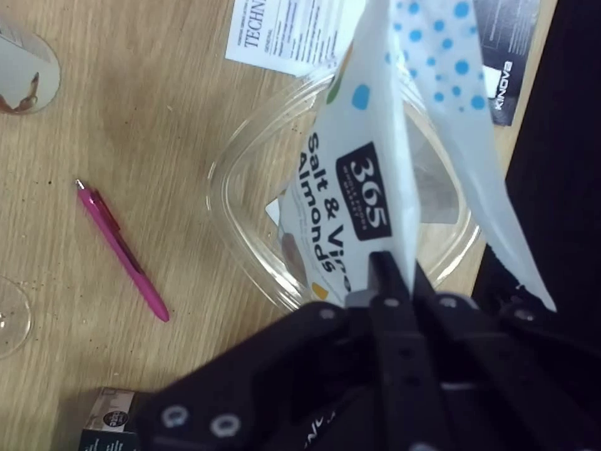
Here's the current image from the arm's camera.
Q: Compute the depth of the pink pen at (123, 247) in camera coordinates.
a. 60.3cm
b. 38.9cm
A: b. 38.9cm
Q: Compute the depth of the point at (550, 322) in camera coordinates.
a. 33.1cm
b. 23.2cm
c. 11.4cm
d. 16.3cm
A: c. 11.4cm
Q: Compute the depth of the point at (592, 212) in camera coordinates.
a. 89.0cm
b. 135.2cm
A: b. 135.2cm
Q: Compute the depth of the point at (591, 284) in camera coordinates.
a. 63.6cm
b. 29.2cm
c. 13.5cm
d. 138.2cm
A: d. 138.2cm
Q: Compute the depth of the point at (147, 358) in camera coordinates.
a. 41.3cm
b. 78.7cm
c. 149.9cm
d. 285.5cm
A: a. 41.3cm
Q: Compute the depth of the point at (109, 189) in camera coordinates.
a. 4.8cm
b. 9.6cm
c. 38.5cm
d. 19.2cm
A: c. 38.5cm
